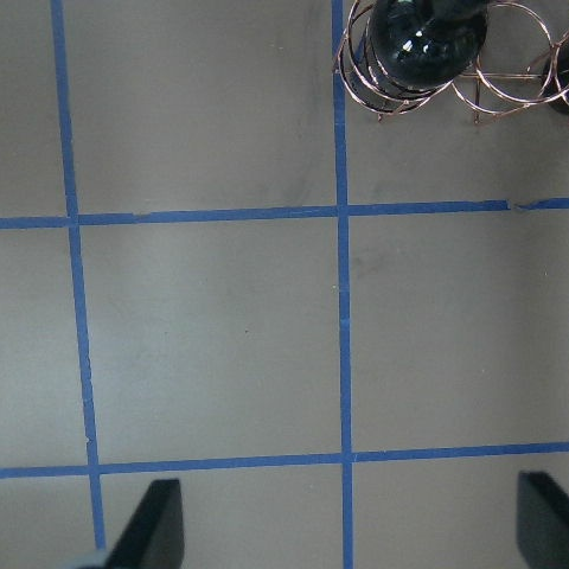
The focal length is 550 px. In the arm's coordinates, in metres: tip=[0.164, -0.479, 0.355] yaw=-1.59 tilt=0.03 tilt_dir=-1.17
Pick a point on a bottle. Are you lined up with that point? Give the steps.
Bottle: at (424, 40)
Going straight down, the gripper lands at: (310, 315)
Offset right in the image ≈ 0.063 m
Offset up in the image ≈ 0.185 m
Image right, in the arm's axes = (cos(yaw), sin(yaw)) = (cos(-1.59), sin(-1.59)) = (-0.019, -1.000)
Image up, in the arm's axes = (-sin(yaw), cos(yaw)) = (1.000, -0.019)
Move = offset right × image right + offset up × image up = 0.063 × (-0.019, -1.000) + 0.185 × (1.000, -0.019) = (0.184, -0.067) m
New position = tip + move = (0.164, -0.479) + (0.184, -0.067) = (0.348, -0.546) m
Distance to move = √(0.184² + (-0.067)²) = 0.196 m
Lined up (within 0.02 m)? 0.196 ≥ 0.02, so no
